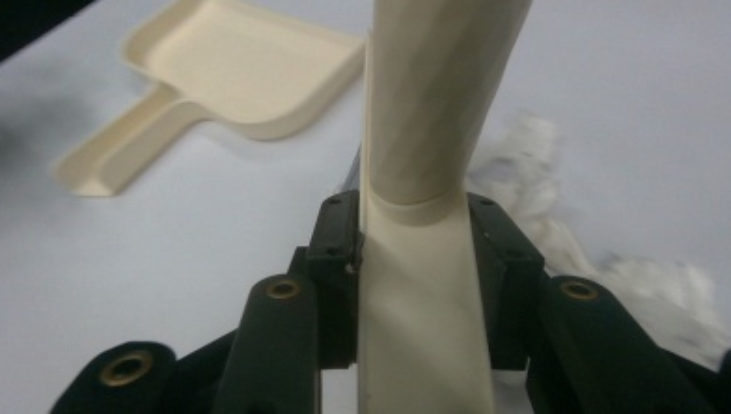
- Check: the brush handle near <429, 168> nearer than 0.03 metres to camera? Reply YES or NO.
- NO.
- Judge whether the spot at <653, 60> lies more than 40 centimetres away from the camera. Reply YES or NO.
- NO.
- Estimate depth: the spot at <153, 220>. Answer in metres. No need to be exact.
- 0.22 metres.
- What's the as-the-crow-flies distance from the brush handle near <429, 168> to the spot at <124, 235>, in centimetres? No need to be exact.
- 20 centimetres.
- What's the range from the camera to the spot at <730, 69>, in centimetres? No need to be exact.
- 20 centimetres.
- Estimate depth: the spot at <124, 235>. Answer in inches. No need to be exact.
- 9 inches.
